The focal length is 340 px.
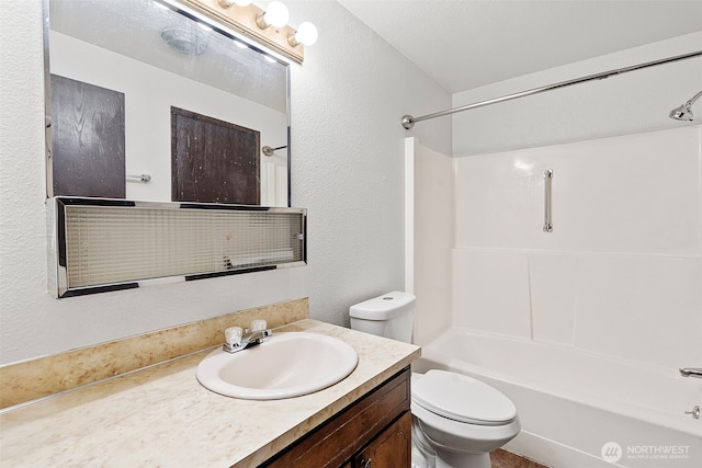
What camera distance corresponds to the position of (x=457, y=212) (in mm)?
2828

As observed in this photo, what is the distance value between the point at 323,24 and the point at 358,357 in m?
1.46

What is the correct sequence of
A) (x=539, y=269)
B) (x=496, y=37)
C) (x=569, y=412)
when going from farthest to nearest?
(x=539, y=269)
(x=496, y=37)
(x=569, y=412)

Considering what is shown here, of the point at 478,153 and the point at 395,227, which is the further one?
the point at 478,153

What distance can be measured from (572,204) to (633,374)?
3.69 ft

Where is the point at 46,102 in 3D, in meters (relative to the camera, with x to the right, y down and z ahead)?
(-0.72, -0.31, 0.80)

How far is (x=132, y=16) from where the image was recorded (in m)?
0.94

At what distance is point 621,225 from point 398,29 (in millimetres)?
1877

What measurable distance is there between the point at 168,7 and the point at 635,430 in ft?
8.11

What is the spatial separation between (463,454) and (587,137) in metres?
2.21

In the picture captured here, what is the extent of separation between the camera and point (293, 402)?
0.77m

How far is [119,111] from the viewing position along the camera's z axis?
900 mm

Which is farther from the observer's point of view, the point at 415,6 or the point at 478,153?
the point at 478,153

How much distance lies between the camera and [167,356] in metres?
1.00

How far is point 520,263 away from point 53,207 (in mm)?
2635

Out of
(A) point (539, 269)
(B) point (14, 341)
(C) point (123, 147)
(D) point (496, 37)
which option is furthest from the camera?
(A) point (539, 269)

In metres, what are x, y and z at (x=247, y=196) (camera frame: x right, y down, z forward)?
(-0.37, -0.13, 1.22)

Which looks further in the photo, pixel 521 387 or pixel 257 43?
pixel 521 387

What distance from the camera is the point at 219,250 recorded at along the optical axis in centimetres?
114

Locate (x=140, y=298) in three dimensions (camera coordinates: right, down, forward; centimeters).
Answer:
(-60, 18, 96)

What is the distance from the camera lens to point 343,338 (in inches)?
47.6

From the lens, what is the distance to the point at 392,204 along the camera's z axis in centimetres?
205

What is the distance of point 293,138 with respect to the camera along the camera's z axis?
4.58 ft
